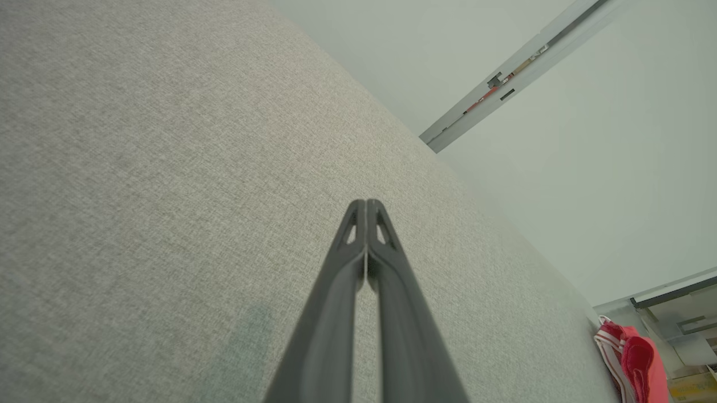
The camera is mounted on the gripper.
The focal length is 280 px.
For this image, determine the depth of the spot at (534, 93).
63.2 cm
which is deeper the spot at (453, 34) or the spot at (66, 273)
the spot at (453, 34)
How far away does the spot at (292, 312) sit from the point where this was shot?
16.1 cm
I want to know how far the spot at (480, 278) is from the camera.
30.3 cm
